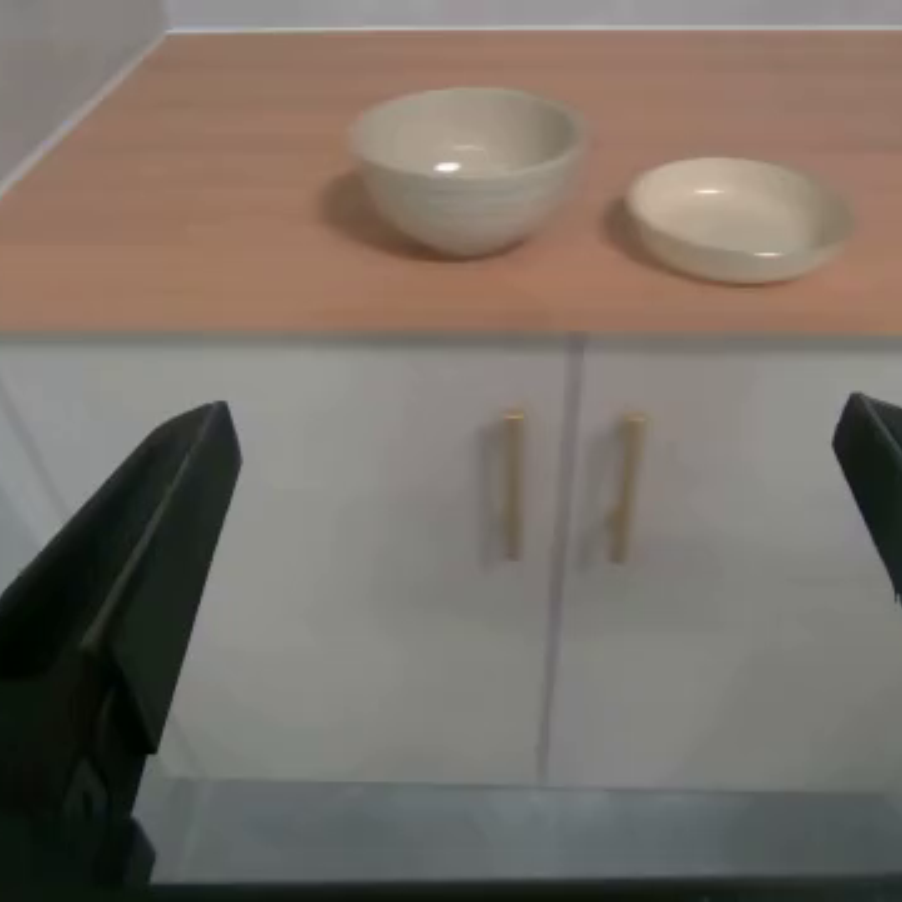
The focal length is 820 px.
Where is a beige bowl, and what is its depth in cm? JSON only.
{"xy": [469, 151], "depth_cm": 55.9}
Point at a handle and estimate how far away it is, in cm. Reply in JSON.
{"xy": [630, 427], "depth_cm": 54.9}
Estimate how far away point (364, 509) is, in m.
0.61
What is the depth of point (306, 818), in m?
1.02
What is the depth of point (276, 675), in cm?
79.5
